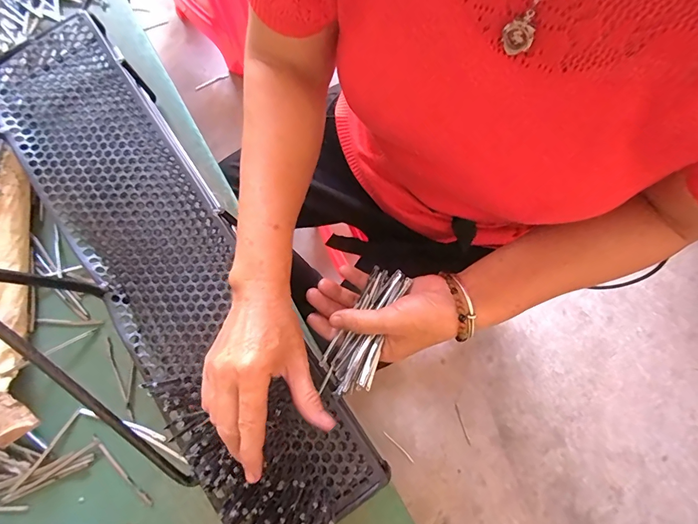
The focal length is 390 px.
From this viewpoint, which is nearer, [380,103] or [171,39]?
[380,103]

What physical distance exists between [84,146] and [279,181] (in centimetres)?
25.0

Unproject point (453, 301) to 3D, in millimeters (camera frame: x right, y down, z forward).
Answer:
(86, 33, 323)

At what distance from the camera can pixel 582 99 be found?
0.23m

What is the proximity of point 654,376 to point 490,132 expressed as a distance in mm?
1105

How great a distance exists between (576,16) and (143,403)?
519 mm

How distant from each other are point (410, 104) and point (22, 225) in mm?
476

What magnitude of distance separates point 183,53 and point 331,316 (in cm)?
125.6

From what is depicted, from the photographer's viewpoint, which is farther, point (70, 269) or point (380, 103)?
point (70, 269)

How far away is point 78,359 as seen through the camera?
1.507ft

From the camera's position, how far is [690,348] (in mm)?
1043

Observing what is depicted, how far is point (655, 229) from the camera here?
330 millimetres

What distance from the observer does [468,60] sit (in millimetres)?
246

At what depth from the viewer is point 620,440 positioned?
989 mm

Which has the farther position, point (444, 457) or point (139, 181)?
point (444, 457)

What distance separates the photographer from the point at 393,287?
0.36 m

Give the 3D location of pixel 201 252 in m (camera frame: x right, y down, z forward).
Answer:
(-0.149, -0.010, 0.397)

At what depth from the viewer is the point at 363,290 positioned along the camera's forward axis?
369 mm

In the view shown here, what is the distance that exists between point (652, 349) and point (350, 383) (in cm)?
107.4

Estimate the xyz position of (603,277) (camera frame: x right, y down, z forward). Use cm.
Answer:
(22.6, 1.4, 34.8)

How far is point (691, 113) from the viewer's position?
20.0 centimetres

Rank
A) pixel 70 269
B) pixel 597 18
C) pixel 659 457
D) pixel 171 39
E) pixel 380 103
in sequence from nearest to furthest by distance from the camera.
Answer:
pixel 597 18
pixel 380 103
pixel 70 269
pixel 659 457
pixel 171 39

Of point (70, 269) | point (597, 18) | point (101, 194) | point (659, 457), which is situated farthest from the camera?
point (659, 457)
